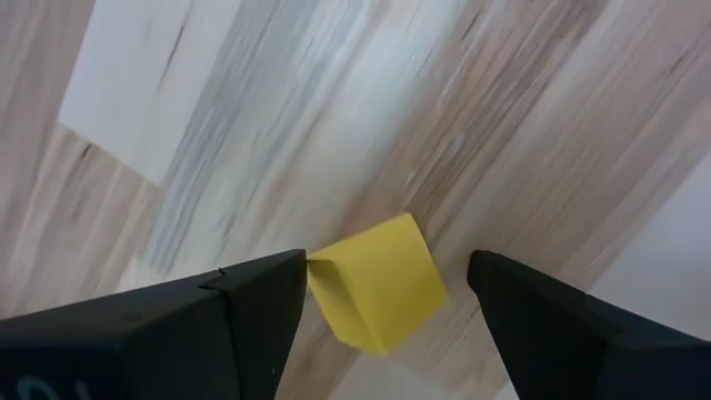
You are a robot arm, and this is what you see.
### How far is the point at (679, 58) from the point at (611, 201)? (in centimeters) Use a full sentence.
The point at (679, 58) and the point at (611, 201) sit about 4.2 cm from each other.

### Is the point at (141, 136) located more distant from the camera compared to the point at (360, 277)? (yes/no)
Yes.

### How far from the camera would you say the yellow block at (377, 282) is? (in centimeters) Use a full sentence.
The yellow block at (377, 282) sits 10.8 cm from the camera.

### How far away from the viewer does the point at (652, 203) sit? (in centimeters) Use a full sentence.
Looking through the camera, the point at (652, 203) is about 10.6 cm away.

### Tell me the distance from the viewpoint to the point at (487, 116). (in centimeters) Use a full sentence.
The distance from the camera to the point at (487, 116) comes out to 10.8 cm.

